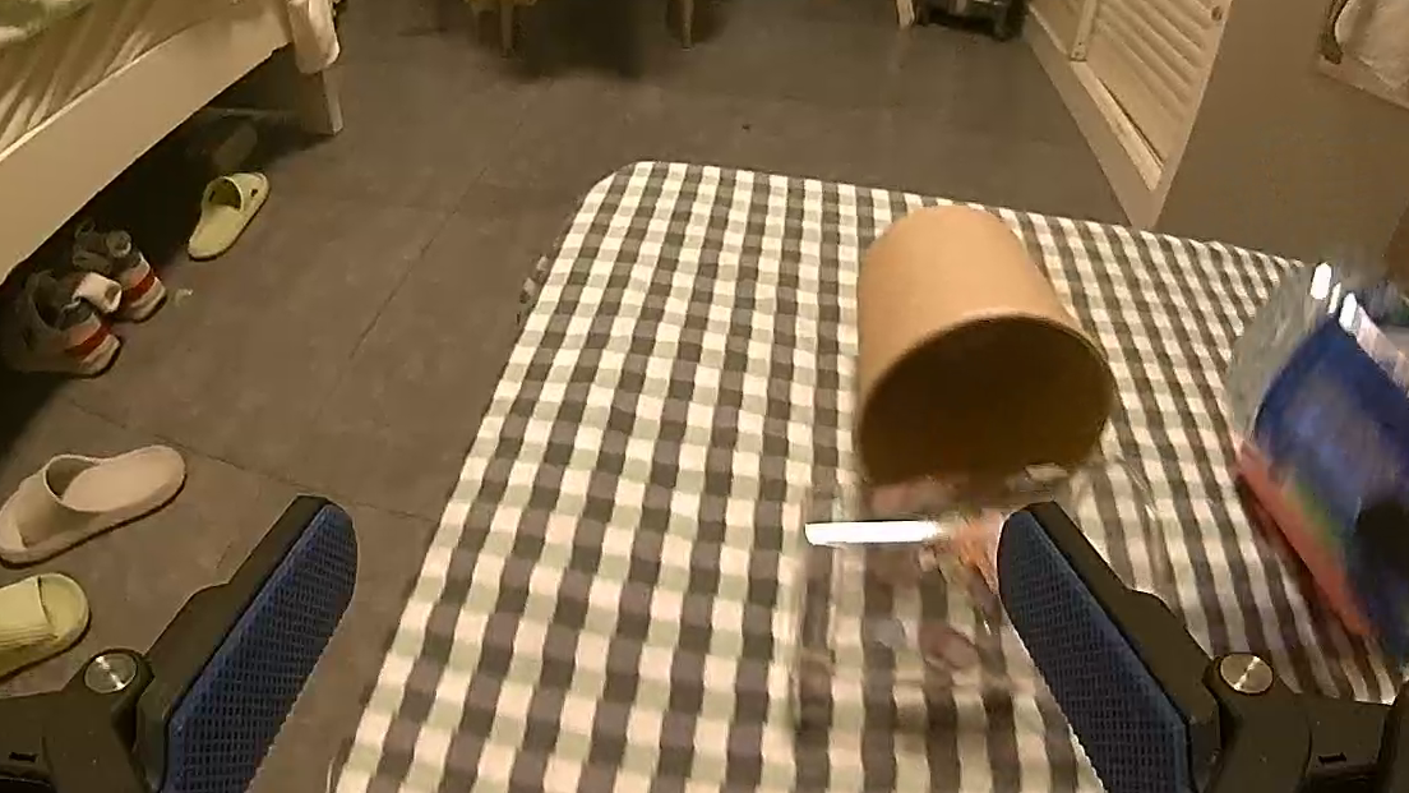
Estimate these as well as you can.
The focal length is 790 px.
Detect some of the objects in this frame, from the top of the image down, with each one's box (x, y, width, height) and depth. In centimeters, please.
- beige slipper: [188, 171, 81, 90], 127.4 cm
- brown cardboard tube: [856, 206, 259, 279], 26.0 cm
- sneaker: [71, 222, 97, 99], 99.2 cm
- sneaker: [0, 272, 121, 103], 89.4 cm

